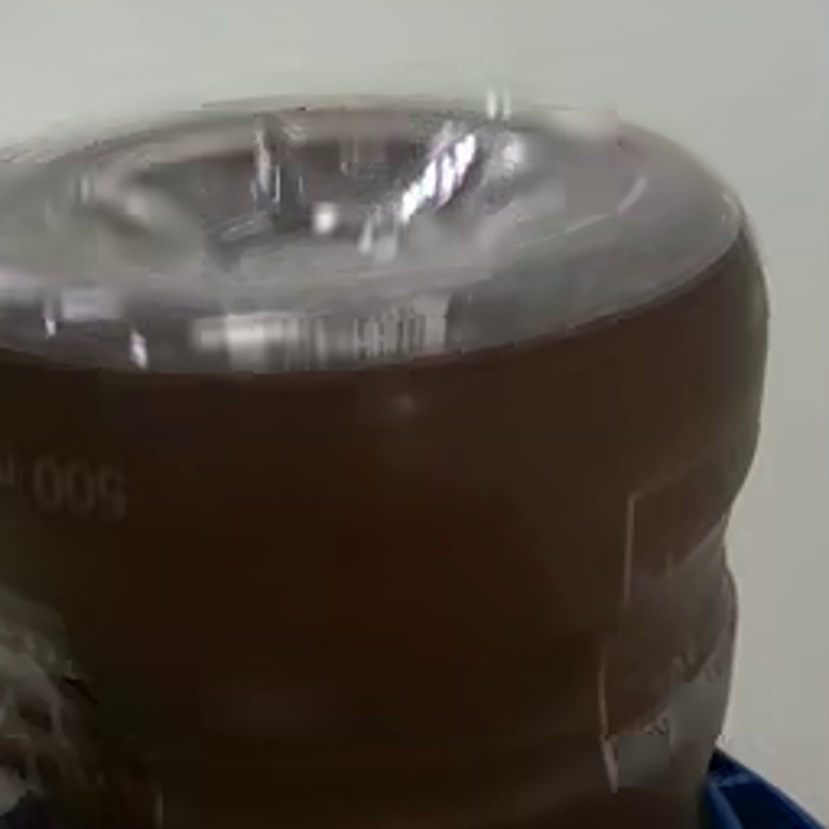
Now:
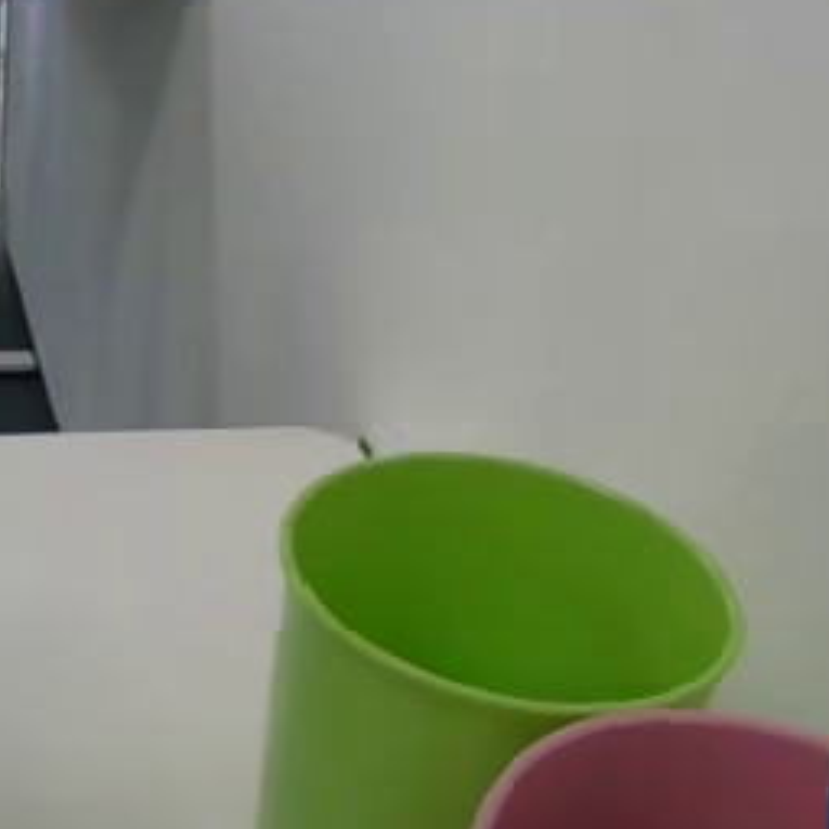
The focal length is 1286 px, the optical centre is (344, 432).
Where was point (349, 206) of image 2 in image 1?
out of view
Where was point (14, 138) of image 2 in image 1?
out of view
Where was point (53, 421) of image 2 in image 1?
out of view
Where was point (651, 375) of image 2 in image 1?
[243, 109]
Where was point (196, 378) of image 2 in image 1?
out of view
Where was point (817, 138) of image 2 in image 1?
out of view
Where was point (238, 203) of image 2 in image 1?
out of view
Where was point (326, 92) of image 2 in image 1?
out of view
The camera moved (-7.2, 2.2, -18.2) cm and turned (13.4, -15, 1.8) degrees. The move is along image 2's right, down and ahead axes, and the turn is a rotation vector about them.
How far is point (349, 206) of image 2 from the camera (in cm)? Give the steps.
Same point in image 1: out of view, so can't triangulate
Estimated depth ≈ 105.6 cm
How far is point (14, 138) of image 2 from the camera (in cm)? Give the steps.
Same point in image 1: out of view, so can't triangulate
Estimated depth ≈ 312.2 cm
